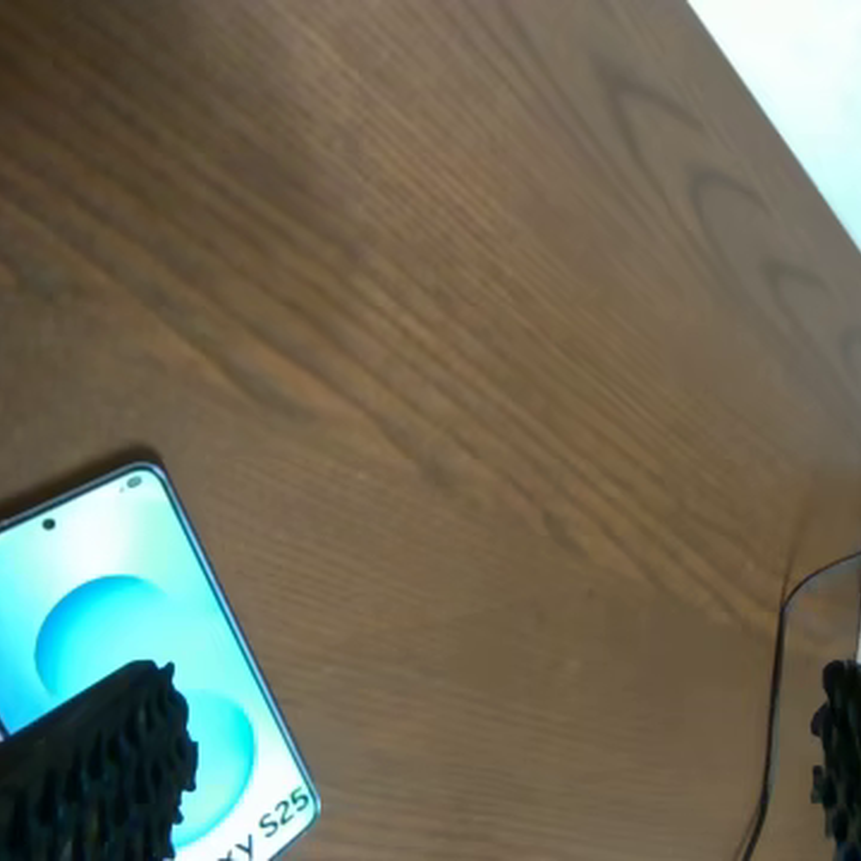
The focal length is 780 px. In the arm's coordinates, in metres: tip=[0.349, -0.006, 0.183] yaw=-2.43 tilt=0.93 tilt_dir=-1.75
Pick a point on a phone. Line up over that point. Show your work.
Phone: pixel (72, 594)
Spot straight below the gripper: (51, 578)
Error right in the picture ~ 0.006 m
Error up in the picture ~ -0.004 m
Picture right, in the arm's axes = (cos(yaw), sin(yaw)) = (cos(-2.43), sin(-2.43)) = (-0.757, -0.653)
Picture up, in the arm's axes = (-sin(yaw), cos(yaw)) = (0.653, -0.757)
Move = error right * picture right + error up * picture up = 0.006 * (-0.757, -0.653) + (-0.004) * (0.653, -0.757) = (-0.007, -0.001) m
New position = tip + move = (0.349, -0.006) + (-0.007, -0.001) = (0.342, -0.007) m
Distance to move = sqrt((-0.007)**2 + (-0.001)**2) = 0.007 m
Already lined up (within 0.02 m)? 0.007 < 0.02, so yes
